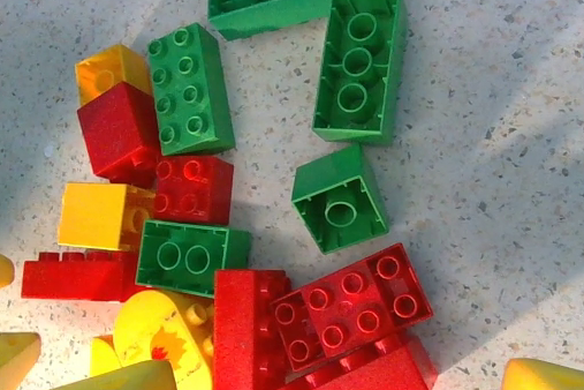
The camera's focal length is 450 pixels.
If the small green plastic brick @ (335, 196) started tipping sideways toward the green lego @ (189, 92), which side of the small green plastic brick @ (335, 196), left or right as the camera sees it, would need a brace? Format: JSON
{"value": "left"}
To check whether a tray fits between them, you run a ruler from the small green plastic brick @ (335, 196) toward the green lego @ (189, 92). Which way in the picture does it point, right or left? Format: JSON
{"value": "left"}
